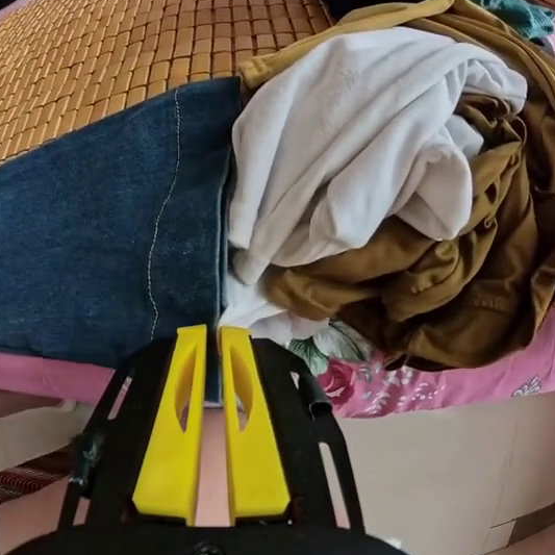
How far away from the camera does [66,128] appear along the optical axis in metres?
0.26

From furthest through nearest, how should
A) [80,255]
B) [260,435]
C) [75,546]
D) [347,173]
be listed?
[80,255] → [347,173] → [260,435] → [75,546]

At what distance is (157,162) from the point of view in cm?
21.0

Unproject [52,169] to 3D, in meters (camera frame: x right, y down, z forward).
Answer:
(-0.210, -0.117, 0.223)

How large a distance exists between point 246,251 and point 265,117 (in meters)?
0.09

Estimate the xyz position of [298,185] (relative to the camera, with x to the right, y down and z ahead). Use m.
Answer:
(0.013, -0.051, 0.163)

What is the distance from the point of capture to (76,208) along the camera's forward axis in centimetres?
21.4

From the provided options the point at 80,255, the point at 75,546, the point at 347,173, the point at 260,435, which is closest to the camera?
the point at 75,546

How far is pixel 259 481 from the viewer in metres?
0.06

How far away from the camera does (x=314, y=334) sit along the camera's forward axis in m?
0.22

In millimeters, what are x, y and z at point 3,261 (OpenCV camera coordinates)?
(-270, -29, 210)

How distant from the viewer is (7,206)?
8.61 inches

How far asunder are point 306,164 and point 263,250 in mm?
57

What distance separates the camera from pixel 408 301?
17.0 centimetres

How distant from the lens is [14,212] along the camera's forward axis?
0.713 feet

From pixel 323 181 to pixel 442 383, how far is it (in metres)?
0.19

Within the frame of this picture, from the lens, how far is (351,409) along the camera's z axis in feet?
0.75

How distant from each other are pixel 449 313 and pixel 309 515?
16.3 cm

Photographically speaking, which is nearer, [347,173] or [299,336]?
[347,173]

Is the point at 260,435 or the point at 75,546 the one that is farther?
the point at 260,435

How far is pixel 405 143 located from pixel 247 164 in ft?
0.30

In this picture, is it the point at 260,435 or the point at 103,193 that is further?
the point at 103,193

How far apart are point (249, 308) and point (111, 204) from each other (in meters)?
0.14
